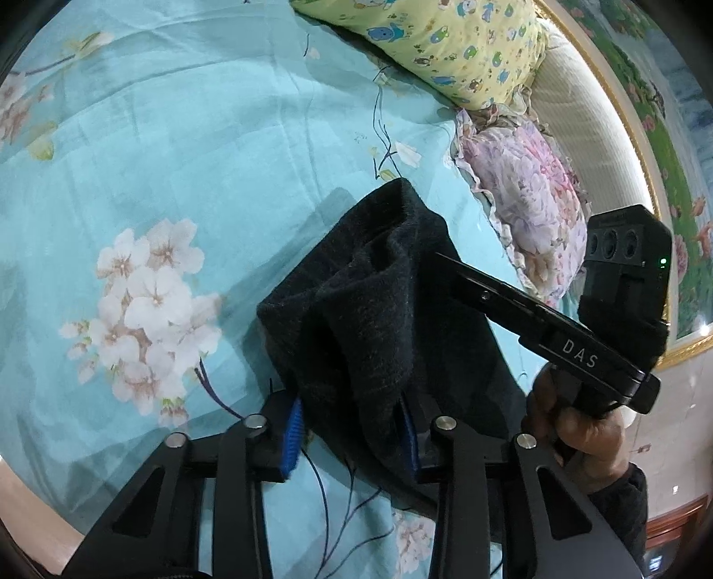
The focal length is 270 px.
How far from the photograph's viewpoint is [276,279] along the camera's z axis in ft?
0.365

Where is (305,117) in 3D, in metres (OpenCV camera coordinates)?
(-0.026, -0.107, 0.134)

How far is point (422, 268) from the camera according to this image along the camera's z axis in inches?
5.48

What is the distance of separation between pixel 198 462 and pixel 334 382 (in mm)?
56

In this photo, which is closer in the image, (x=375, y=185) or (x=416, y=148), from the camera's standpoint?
(x=375, y=185)

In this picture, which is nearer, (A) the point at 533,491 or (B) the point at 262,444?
(A) the point at 533,491

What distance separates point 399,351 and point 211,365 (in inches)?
2.62

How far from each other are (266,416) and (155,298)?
5.5cm

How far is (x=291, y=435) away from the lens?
78 millimetres

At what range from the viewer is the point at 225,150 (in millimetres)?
98

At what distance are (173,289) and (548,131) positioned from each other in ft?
2.085

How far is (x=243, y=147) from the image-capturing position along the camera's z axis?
0.105 m

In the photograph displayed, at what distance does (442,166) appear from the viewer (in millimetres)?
279

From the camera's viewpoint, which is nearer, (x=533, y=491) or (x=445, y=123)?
(x=533, y=491)

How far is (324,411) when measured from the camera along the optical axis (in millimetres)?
99

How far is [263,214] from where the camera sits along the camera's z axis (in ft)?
0.366

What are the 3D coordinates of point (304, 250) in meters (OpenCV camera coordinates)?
(-0.021, -0.023, 0.124)
